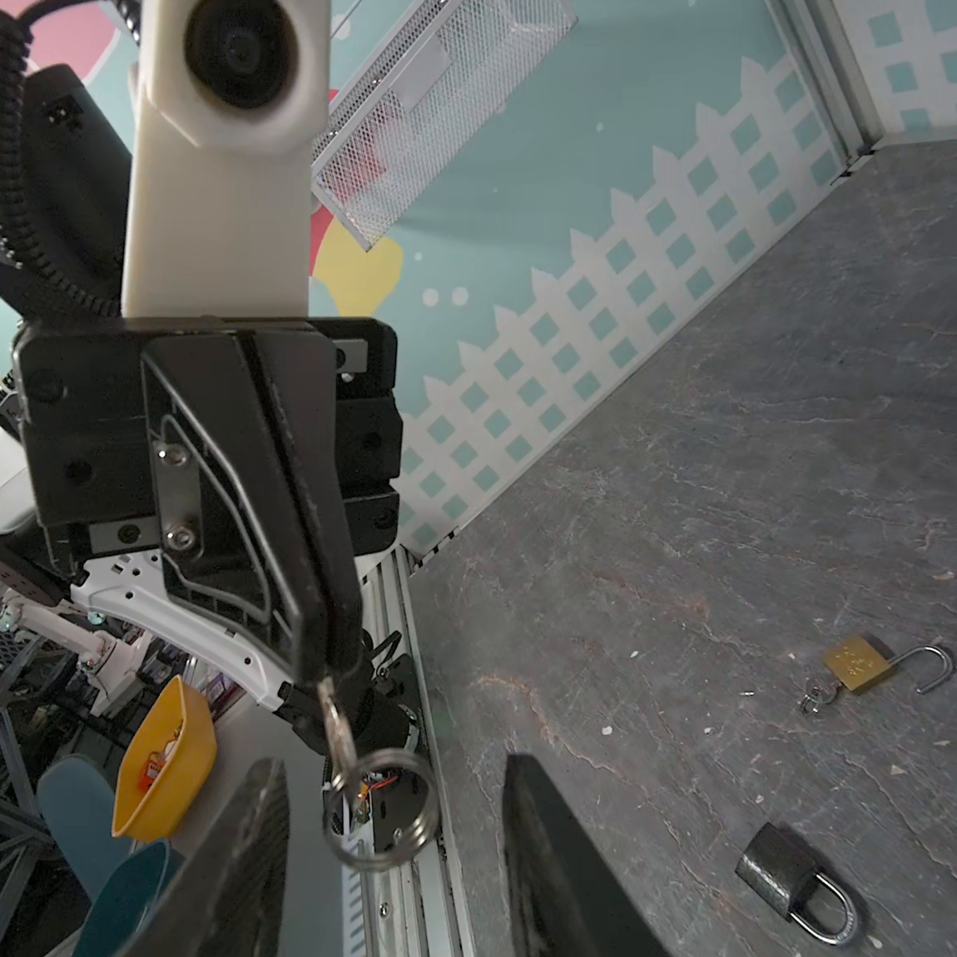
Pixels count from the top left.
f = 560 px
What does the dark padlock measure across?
Around 3.0 centimeters
